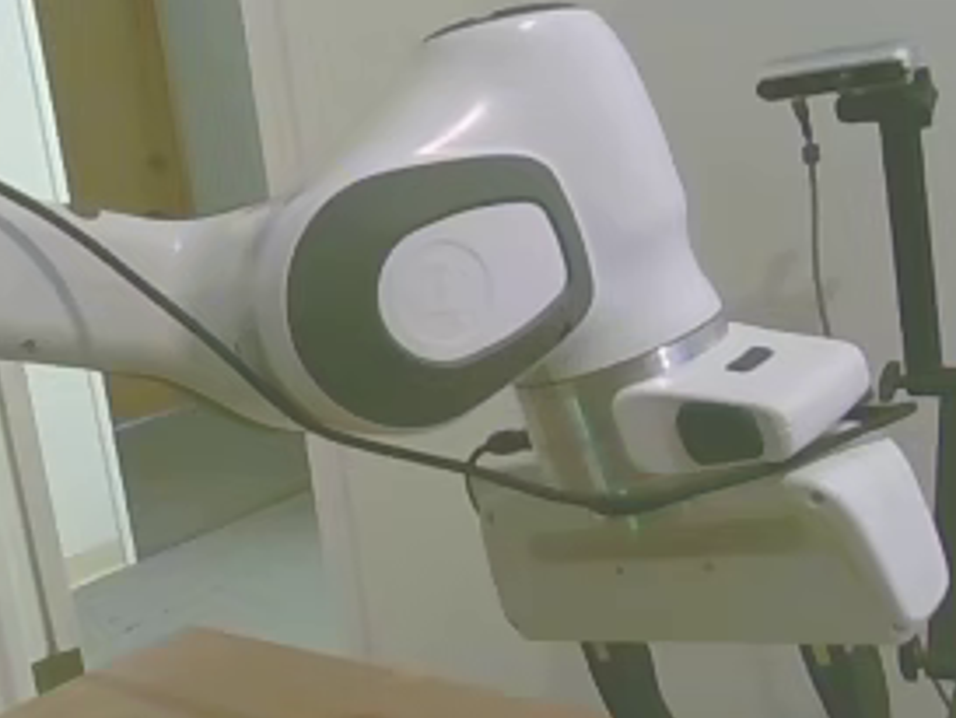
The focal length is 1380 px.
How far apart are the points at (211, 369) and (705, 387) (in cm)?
18.8
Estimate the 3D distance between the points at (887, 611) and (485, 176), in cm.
20.6
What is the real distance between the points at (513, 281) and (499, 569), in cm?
19.0
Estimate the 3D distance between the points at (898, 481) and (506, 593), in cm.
19.1
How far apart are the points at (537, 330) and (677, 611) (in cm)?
15.0
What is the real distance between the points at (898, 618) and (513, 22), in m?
0.246
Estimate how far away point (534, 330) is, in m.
0.459
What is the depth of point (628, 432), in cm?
49.8
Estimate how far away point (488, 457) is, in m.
0.611
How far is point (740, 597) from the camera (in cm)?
52.4
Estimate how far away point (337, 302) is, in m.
0.439
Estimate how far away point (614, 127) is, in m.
0.482
